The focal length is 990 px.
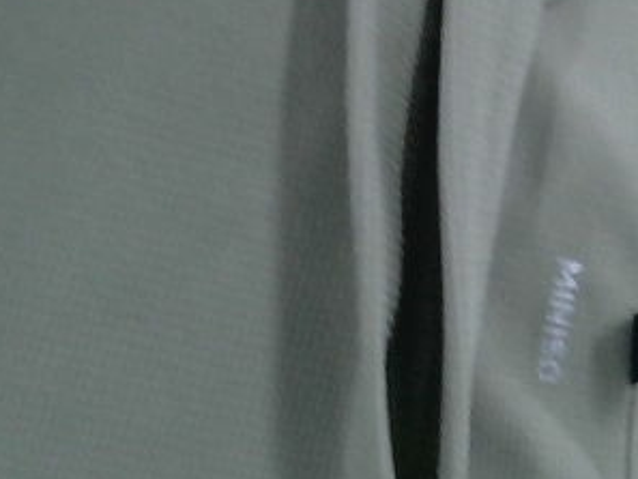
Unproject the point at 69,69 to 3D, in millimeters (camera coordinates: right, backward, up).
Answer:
(-48, -200, 33)

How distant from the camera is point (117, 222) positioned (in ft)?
0.650

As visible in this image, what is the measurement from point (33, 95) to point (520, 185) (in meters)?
0.098

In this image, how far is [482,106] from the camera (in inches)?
7.89

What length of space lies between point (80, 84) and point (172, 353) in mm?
55

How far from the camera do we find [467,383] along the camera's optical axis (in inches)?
7.77

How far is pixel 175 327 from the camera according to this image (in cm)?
19.7

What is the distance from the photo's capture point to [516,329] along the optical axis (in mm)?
201

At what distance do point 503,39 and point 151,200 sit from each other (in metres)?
0.079

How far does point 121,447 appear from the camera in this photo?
196 mm

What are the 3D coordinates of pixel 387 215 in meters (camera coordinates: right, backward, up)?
(0.014, -0.200, 0.005)

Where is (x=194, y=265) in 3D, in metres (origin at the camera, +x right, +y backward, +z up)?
(-0.024, -0.198, -0.005)

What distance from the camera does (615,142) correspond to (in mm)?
206

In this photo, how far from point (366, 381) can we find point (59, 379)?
0.190ft

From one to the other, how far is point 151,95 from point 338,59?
3.8cm

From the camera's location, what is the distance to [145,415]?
19.6 centimetres

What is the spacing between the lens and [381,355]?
0.197 m

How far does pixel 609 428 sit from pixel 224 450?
7.8cm
